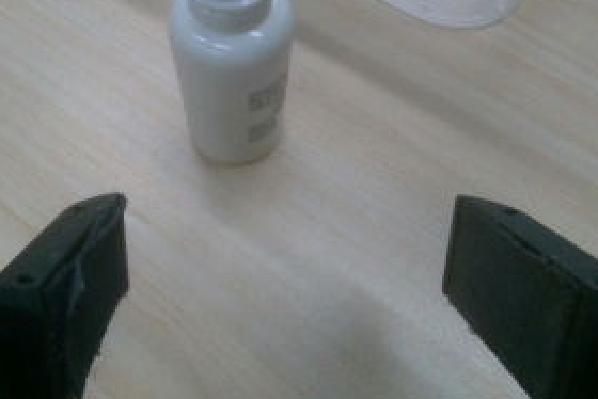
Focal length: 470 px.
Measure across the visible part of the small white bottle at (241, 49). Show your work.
Actual size ≈ 2.7 cm
Endpoints: (174, 49), (289, 49)
Size in pixels = 289 − 174 = 115 px
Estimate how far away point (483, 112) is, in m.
0.154
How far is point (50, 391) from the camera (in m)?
0.066
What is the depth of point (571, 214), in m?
0.139
